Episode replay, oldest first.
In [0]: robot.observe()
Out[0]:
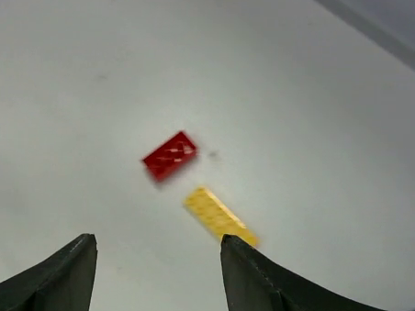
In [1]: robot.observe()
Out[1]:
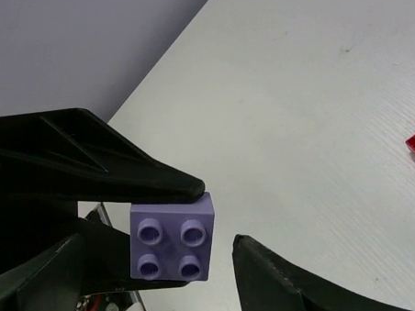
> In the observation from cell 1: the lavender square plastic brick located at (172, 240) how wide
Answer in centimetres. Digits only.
3.1
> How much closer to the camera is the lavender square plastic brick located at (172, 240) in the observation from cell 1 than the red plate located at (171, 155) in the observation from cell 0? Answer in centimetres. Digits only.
29.9
